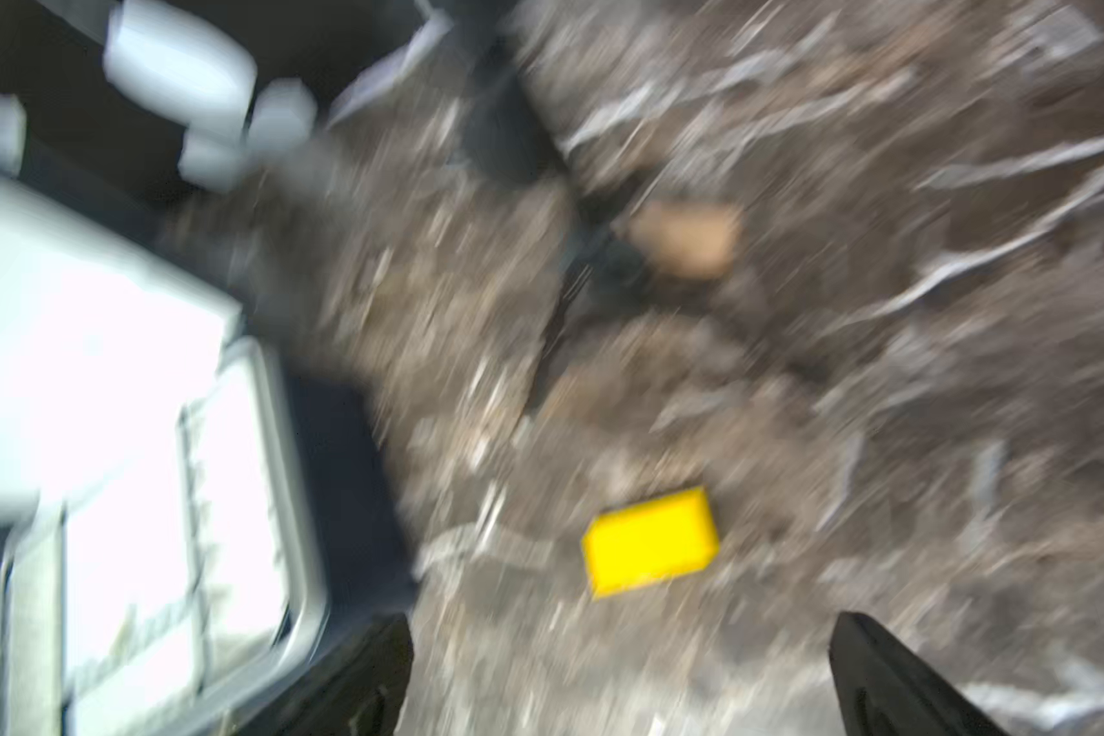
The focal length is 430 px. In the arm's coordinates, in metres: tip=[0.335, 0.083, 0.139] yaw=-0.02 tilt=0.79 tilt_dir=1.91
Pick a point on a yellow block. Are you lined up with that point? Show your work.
Yellow block: pixel (651, 541)
Going straight down, the gripper lands at: (702, 565)
Offset right in the picture ≈ -0.023 m
Offset up in the picture ≈ 0.010 m
Picture right, in the arm's axes = (cos(yaw), sin(yaw)) = (cos(-0.02), sin(-0.02)) = (1.000, -0.020)
Picture up, in the arm's axes = (-sin(yaw), cos(yaw)) = (0.020, 1.000)
Move = offset right × picture right + offset up × picture up = -0.023 × (1.000, -0.020) + 0.010 × (0.020, 1.000) = (-0.023, 0.010) m
Goal = tip + move = (0.335, 0.083) + (-0.023, 0.010) = (0.312, 0.093) m
Length of the move = √((-0.023)² + 0.010²) = 0.025 m
Lined up (within 0.02 m)? 0.025 ≥ 0.02, so no
